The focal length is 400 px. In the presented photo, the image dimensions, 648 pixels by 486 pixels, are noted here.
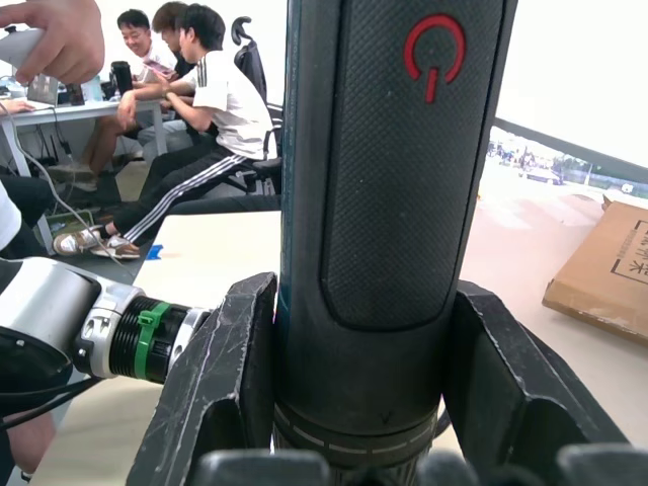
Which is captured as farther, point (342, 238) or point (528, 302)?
point (528, 302)

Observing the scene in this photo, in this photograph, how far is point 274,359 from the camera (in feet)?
0.269

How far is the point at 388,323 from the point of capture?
69mm

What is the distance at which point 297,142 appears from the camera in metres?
0.062

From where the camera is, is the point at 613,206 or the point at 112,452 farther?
the point at 613,206

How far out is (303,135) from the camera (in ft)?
0.199

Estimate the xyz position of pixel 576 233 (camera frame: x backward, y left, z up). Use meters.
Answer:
(-0.633, -0.394, 0.003)

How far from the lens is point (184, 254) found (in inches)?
21.62

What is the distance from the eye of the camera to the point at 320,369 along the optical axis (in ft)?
0.239

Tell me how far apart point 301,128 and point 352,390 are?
4.7cm

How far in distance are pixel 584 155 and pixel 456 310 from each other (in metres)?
0.983

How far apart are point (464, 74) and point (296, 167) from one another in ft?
0.093

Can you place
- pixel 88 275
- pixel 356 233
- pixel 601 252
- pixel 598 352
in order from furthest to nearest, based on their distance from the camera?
1. pixel 601 252
2. pixel 598 352
3. pixel 88 275
4. pixel 356 233

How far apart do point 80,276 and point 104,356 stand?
60 millimetres

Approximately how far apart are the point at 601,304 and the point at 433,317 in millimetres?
434

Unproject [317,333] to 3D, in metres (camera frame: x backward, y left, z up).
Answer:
(-0.070, 0.002, -0.017)

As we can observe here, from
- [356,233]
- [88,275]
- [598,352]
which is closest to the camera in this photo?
[356,233]

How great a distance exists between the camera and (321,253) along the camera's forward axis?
6.5cm

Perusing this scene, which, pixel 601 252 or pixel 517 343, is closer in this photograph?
pixel 517 343

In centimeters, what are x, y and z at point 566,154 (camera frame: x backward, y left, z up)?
(-92.3, -55.1, 18.8)

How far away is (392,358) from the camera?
0.072 metres

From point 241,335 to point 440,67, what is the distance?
0.051m

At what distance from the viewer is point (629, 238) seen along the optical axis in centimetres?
53.8
